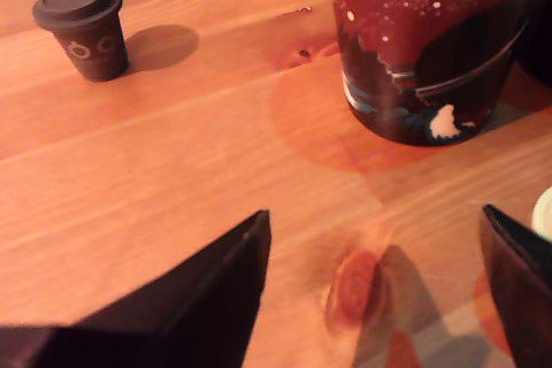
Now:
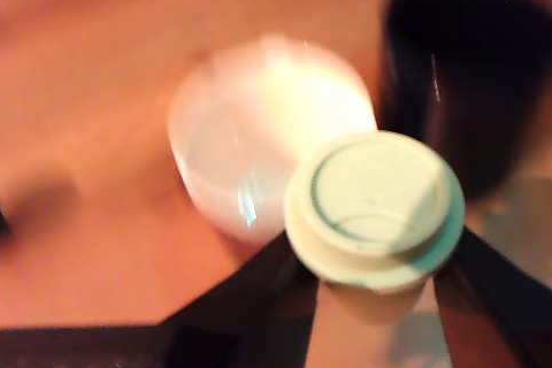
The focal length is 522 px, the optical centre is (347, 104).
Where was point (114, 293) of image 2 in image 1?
[227, 125]
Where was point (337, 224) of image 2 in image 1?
moved
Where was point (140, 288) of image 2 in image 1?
[255, 123]
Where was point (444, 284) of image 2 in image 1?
on the gripper
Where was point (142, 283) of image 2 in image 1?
[257, 120]
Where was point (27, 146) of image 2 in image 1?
[151, 1]
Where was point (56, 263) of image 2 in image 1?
[170, 94]
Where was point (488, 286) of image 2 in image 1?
on the gripper
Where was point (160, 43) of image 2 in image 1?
out of view
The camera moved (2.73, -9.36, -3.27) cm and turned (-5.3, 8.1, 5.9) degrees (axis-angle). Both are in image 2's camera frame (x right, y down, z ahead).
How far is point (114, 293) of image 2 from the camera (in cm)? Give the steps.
Match in image 1: (227, 125)
Lens distortion: small
Without the rotation = (227, 125) rotated by (5.3, -8.1, -5.9) degrees = (147, 93)
Shift in y = 93 - 293 = -200 px
Pixels from centre = 93 - 104 = -11 px
Depth = (focal length * move down - pixels from centre * move ahead) / shift = (522 * (-9.36) - (-11) * (-3.27)) / (-200) = (-4885.92 - 35.97) / (-200) = -4921.89 / (-200) = 24.6 cm
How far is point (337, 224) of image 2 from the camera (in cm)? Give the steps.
Match in image 1: it moved, so can't triangulate
Depth by eye ≈ 8.7 cm
